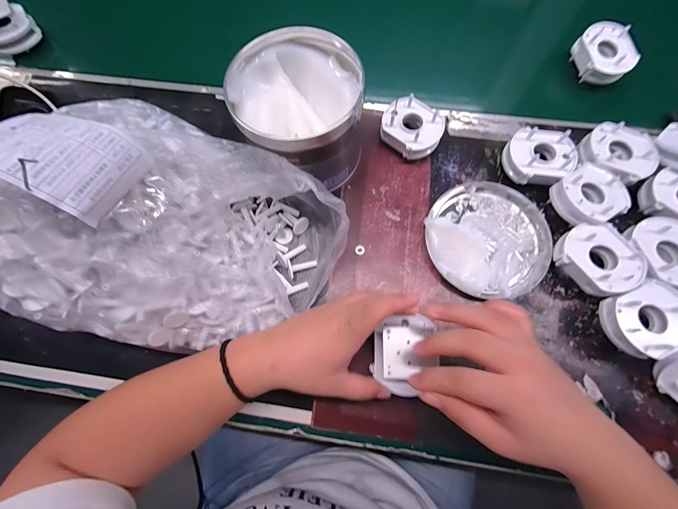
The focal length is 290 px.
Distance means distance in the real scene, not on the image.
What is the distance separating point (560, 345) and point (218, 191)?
35.4 cm

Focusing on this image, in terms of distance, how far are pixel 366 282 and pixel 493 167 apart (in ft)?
0.686

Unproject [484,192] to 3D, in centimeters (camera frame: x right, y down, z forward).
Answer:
(16.9, -7.2, 33.5)

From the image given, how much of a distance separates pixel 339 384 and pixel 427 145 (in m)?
0.267

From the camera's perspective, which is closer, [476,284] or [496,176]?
[476,284]

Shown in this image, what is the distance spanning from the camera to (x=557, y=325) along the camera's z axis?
293 millimetres

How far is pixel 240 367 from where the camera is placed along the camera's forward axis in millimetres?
232

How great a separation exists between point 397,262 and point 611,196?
0.756 ft

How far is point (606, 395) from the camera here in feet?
0.893

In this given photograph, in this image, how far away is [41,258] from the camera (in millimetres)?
221

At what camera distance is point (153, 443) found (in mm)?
236

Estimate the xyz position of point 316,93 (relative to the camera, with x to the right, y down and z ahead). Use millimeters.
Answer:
(-24, -176, 316)

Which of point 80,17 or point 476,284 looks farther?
point 80,17

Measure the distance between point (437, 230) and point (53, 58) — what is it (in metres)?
0.601

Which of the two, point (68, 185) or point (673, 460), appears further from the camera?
point (673, 460)

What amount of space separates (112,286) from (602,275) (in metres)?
0.435

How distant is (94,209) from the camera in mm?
209

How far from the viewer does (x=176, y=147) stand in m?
0.243

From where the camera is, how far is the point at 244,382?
229 mm

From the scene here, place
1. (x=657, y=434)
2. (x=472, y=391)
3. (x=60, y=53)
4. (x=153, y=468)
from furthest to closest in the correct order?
(x=60, y=53), (x=657, y=434), (x=153, y=468), (x=472, y=391)

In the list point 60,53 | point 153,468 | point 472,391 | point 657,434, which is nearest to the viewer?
point 472,391

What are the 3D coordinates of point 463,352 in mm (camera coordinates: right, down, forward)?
(81, 64, 190)

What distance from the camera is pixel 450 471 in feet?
1.407
